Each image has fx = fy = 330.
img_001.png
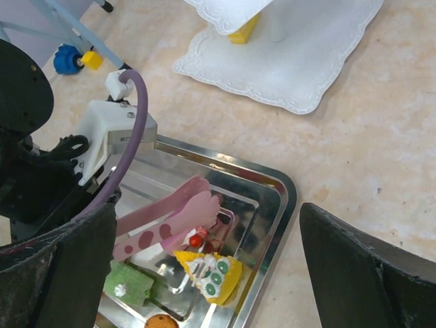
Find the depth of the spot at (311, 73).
42.4 cm
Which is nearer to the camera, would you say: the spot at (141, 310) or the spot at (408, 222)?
the spot at (408, 222)
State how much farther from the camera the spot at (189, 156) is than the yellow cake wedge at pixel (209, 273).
12.8 cm
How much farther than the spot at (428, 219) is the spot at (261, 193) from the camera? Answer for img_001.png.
7.7 cm
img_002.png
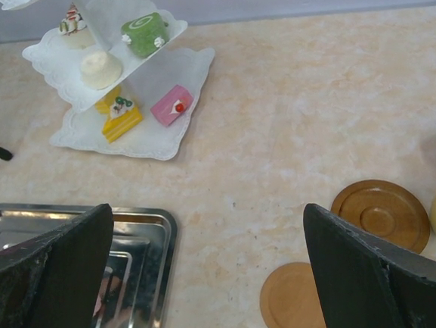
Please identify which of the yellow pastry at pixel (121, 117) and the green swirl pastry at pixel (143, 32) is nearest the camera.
the green swirl pastry
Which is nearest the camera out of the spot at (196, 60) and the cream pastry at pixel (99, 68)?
the cream pastry at pixel (99, 68)
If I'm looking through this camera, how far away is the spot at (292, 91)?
53.7 cm
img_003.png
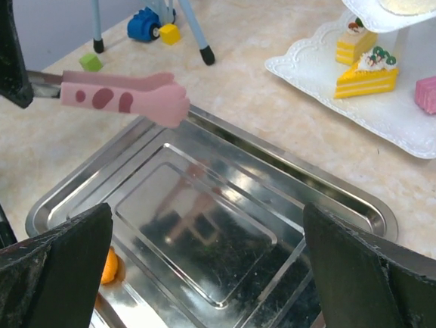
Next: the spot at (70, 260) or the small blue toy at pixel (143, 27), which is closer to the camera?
the spot at (70, 260)
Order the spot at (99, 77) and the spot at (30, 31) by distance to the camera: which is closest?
the spot at (99, 77)
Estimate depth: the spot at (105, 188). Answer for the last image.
40.5 cm
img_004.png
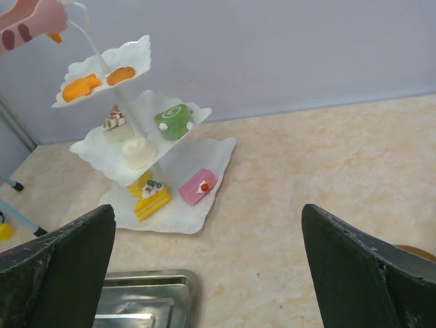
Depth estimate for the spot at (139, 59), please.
48.8 cm
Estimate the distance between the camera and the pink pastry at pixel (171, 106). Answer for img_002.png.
53.0 cm
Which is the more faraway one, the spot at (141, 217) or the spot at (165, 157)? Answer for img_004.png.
the spot at (165, 157)
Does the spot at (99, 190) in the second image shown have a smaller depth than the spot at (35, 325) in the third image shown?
nope
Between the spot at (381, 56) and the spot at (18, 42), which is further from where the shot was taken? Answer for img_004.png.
the spot at (381, 56)
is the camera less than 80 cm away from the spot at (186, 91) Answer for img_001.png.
yep
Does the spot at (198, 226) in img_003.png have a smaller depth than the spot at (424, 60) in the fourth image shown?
yep
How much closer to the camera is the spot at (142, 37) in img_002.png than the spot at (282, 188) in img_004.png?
14.4 cm
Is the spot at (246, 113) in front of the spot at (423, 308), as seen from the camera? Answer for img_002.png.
nope
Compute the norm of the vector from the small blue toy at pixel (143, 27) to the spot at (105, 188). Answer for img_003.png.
33.4 cm
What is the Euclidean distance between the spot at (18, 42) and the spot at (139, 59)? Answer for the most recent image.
16.4 cm
